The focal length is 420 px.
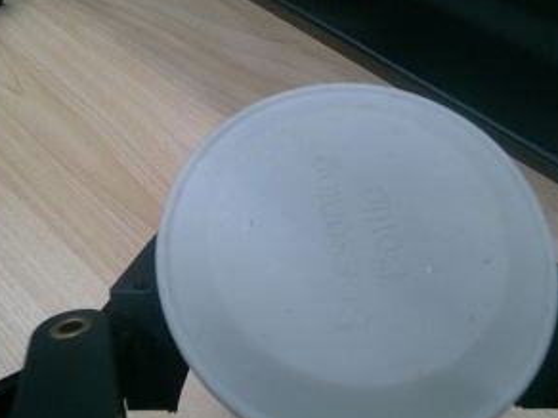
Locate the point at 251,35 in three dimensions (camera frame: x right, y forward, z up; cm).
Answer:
(-1.8, 27.8, 11.6)

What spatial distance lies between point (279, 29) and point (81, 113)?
138 millimetres

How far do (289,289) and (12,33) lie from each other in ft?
1.012

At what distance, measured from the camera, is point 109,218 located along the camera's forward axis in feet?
0.722

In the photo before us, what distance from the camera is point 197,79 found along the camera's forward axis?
0.262m

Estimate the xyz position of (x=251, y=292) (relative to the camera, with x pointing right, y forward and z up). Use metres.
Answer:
(-0.005, 0.069, -0.014)

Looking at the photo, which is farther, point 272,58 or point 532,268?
point 272,58

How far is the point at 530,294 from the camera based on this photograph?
67 mm

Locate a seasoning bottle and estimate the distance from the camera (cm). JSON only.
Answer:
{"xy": [356, 260], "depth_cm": 7.0}

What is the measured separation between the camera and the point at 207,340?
6.5 centimetres

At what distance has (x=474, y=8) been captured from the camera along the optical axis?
271 mm

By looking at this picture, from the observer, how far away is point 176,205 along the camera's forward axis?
0.248 ft

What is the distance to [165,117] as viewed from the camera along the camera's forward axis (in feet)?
0.817

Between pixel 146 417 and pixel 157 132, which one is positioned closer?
pixel 146 417

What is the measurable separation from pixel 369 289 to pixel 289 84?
21.0 cm

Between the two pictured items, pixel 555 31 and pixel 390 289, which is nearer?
pixel 390 289

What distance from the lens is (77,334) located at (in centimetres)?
6.6

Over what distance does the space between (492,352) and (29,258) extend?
0.216 meters
